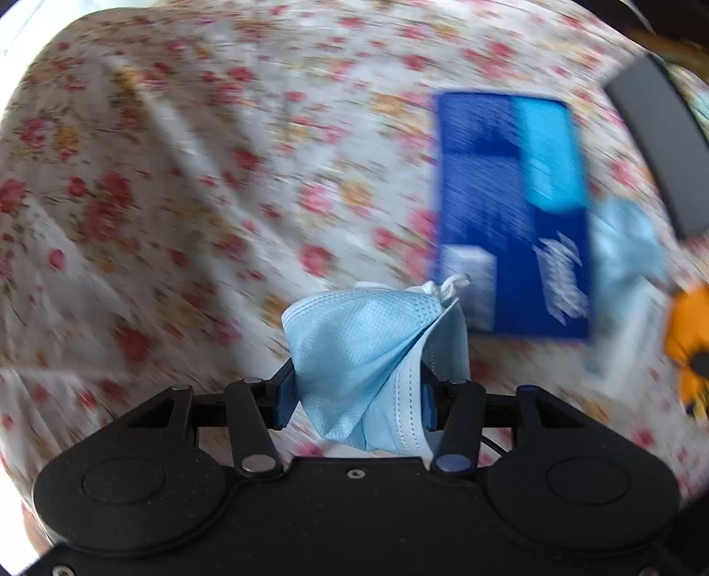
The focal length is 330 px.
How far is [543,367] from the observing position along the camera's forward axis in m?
0.188

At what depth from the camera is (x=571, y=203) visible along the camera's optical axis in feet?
0.474

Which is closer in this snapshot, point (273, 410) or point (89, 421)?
point (273, 410)

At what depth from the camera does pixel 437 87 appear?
0.754 ft

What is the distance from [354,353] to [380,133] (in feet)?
0.625

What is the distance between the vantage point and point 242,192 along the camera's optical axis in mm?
236

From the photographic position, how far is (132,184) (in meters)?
0.179

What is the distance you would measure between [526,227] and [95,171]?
25.8 centimetres

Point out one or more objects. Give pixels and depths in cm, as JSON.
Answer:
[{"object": "crumpled light-blue face mask", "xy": [372, 355], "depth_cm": 11.2}]

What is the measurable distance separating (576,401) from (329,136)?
0.888 feet

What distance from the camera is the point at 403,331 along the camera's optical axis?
11.0 cm

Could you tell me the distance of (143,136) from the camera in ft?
0.635

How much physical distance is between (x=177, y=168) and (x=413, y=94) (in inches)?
7.75

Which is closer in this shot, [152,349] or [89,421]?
[89,421]

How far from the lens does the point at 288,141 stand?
0.837 feet

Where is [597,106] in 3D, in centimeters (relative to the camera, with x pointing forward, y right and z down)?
(19.7, 21.0, -15.9)

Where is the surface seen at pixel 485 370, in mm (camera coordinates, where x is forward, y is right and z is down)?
(196, 82, 52)

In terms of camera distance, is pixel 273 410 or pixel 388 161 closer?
pixel 273 410
